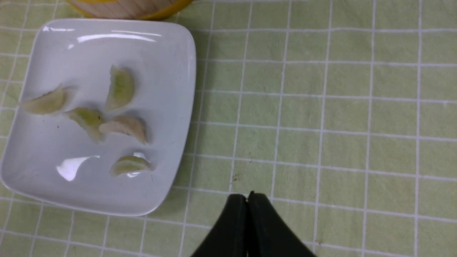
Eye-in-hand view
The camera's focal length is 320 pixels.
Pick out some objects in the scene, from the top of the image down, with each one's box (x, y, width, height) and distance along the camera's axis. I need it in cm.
white square plate: [0, 19, 196, 197]; 41.2 cm
dumpling: [105, 65, 30, 46]; 39.7 cm
dumpling: [19, 84, 48, 31]; 41.3 cm
dumpling: [64, 107, 40, 36]; 39.7 cm
dumpling: [99, 115, 47, 30]; 38.2 cm
dumpling: [109, 156, 43, 20]; 37.8 cm

